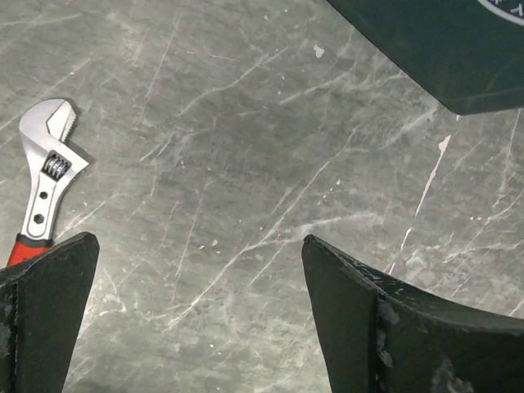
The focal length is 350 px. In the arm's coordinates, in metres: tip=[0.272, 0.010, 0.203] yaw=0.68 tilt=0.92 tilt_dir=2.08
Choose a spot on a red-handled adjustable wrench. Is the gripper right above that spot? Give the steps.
Red-handled adjustable wrench: pixel (46, 176)
Spot straight below the gripper: (163, 218)
Offset right in the picture: about -0.101 m
Offset up in the picture: about 0.037 m
Picture right, in the arm's axes = (cos(yaw), sin(yaw)) = (cos(0.68), sin(0.68)) = (0.778, 0.629)
Picture up, in the arm's axes = (-sin(yaw), cos(yaw)) = (-0.629, 0.778)
Move = offset right * picture right + offset up * picture up = -0.101 * (0.778, 0.629) + 0.037 * (-0.629, 0.778) = (-0.102, -0.035) m
New position = tip + move = (0.272, 0.010) + (-0.102, -0.035) = (0.170, -0.025) m
Length of the move = sqrt((-0.102)^2 + (-0.035)^2) = 0.108 m
Lined up (within 0.02 m)? 0.108 >= 0.02, so no
